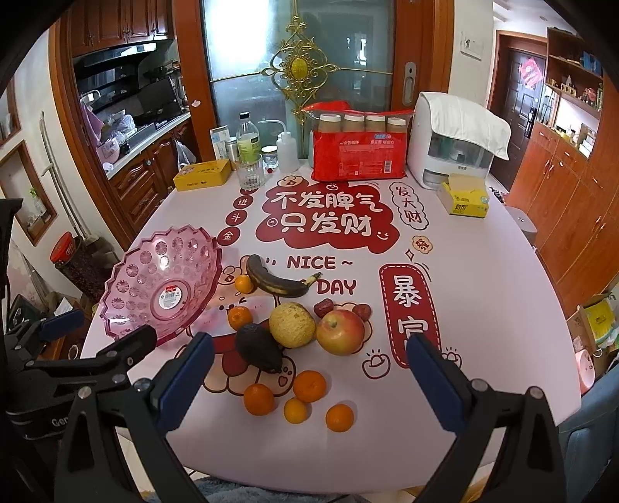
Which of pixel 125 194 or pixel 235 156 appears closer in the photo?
pixel 235 156

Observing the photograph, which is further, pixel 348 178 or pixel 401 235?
pixel 348 178

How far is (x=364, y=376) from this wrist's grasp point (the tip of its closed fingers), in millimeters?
237

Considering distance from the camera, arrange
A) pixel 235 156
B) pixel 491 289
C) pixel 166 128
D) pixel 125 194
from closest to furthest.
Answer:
pixel 491 289, pixel 235 156, pixel 125 194, pixel 166 128

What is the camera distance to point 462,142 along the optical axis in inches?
19.40

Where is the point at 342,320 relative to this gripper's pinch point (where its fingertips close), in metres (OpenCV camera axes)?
(0.043, 0.037, 0.185)

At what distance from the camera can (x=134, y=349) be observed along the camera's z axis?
0.342 feet

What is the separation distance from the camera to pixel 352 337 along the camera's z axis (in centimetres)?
30.2

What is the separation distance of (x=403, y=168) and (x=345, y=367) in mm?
602

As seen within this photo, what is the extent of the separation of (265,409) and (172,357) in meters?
0.191

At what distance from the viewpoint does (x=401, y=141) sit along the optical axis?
0.574m

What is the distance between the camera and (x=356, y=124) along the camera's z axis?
1.761 ft

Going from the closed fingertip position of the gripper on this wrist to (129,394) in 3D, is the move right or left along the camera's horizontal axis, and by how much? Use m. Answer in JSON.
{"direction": "left", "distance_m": 0.068}

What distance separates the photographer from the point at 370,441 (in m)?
0.250

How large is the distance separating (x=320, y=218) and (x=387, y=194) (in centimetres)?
21.7

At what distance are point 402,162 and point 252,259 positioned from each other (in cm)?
52.5

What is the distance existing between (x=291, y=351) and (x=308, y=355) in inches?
1.00

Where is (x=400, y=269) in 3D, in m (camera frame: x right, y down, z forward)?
(0.176, 0.007, 0.440)

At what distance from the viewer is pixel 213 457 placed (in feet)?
0.759

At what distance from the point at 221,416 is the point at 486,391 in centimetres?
33.6

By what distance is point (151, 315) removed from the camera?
38.0 centimetres

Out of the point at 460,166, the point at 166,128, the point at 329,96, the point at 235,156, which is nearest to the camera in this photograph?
the point at 460,166

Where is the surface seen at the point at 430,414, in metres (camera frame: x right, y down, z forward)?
(0.176, 0.217, 0.265)

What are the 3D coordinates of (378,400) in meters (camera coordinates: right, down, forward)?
(0.098, 0.191, 0.289)

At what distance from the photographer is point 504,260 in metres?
0.445

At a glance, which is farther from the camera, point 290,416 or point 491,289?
point 491,289

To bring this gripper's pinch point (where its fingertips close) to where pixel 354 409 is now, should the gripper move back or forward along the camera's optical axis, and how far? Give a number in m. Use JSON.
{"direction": "forward", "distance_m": 0.153}
